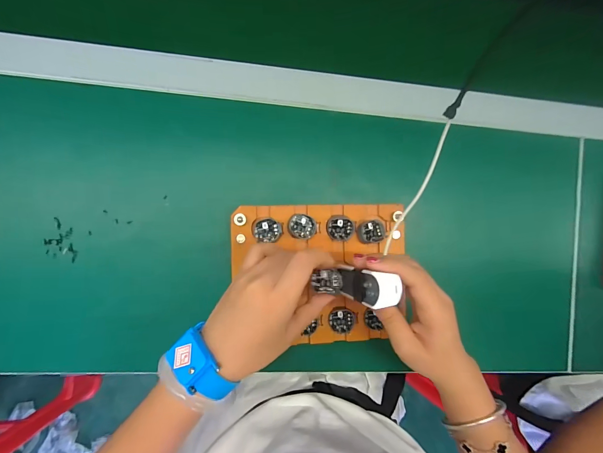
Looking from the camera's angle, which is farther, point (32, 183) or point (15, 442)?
point (15, 442)

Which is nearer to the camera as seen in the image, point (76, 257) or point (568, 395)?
point (76, 257)

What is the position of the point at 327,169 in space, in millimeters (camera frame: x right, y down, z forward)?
(30, -65, 360)

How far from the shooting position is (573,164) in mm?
391

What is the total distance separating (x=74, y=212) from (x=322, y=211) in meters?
0.255

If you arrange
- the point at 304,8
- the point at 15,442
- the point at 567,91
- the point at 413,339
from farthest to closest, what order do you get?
the point at 567,91
the point at 304,8
the point at 15,442
the point at 413,339

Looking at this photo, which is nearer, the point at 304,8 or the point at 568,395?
the point at 568,395

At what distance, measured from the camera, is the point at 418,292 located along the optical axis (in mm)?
245

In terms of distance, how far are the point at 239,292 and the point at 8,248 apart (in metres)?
0.250

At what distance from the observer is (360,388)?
365 mm

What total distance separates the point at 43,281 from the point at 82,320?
56mm

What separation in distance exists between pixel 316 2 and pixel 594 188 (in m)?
1.329

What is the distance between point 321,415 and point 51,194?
0.342 meters

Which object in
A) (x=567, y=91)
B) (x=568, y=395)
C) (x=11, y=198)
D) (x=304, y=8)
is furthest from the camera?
(x=567, y=91)

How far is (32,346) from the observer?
311 mm

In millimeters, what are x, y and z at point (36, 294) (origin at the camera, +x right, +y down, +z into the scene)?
(-268, 68, 315)

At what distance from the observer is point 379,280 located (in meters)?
0.229

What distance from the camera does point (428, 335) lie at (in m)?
0.252

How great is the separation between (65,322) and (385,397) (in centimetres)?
36.9

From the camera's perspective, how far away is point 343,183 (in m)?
0.361

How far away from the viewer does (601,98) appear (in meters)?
1.445

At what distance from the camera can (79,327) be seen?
1.048 ft

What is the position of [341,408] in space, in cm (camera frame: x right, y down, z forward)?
(3.9, 17.6, 30.1)
